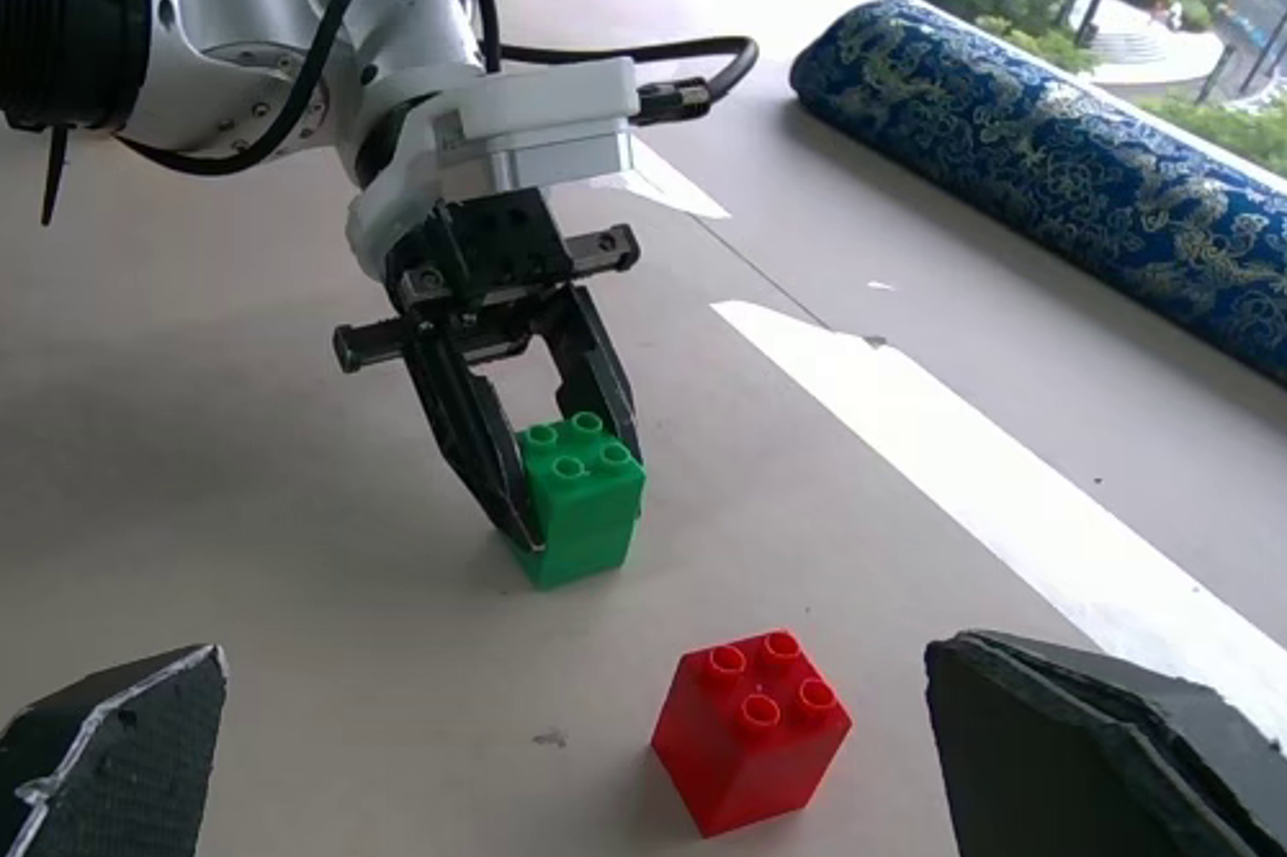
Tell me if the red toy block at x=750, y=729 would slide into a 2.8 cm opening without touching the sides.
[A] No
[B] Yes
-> [A]
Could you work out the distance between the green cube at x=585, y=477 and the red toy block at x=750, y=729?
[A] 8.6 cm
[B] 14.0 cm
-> [A]
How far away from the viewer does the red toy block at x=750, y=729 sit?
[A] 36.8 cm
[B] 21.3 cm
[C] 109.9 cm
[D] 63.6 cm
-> [B]
